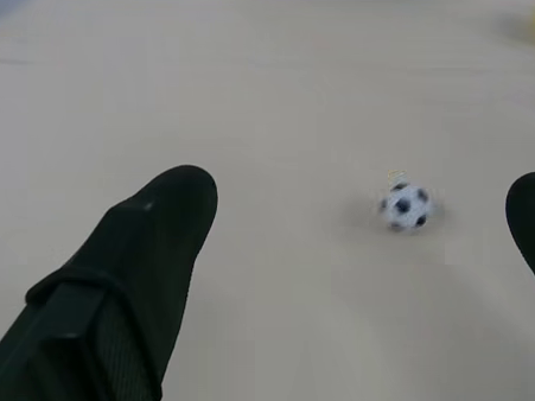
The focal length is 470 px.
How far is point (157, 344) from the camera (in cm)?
7.2
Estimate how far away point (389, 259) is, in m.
0.20
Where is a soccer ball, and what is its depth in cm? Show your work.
Position in the image: (406, 210)
Endpoints: (391, 228), (422, 188)
Apparent span = √((422 - 391)² + (228 - 188)²) = 51 px
Real span ≈ 2.5 cm
Depth = focal length · real span / apparent span = 470 · 2.5 / 51 = 23.0 cm
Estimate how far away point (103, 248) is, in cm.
6.7
